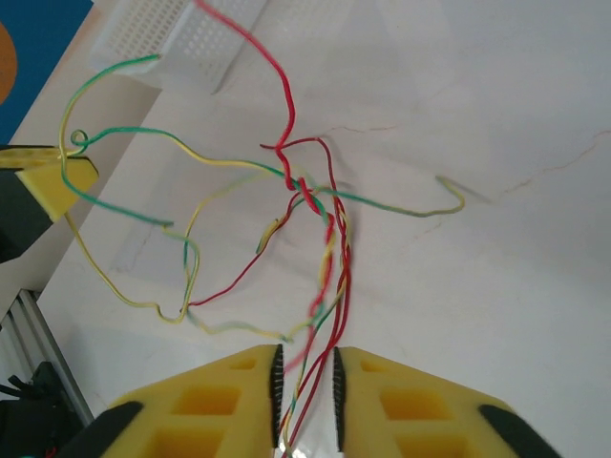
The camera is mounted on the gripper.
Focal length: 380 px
From pixel column 535, row 170, how far is pixel column 261, row 113?
[A] 31cm
[B] 146cm
[C] 67cm
-> [A]
From pixel column 551, row 321, how far is pixel column 583, row 40?
[A] 34cm
[B] 21cm
[C] 13cm
-> [B]
From pixel column 520, row 198, how far is pixel column 137, row 301?
[A] 11cm
[B] 42cm
[C] 21cm
[D] 83cm
-> [B]
